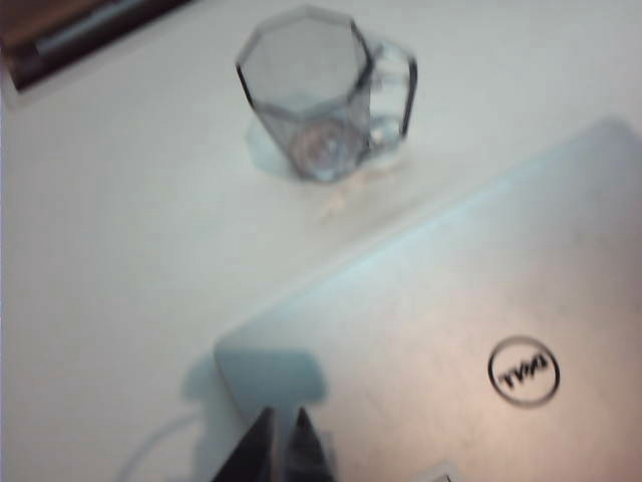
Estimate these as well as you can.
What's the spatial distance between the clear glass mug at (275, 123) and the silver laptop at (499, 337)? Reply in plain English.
They're about 8 in apart.
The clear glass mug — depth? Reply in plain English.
Roughly 11 in from the viewpoint.
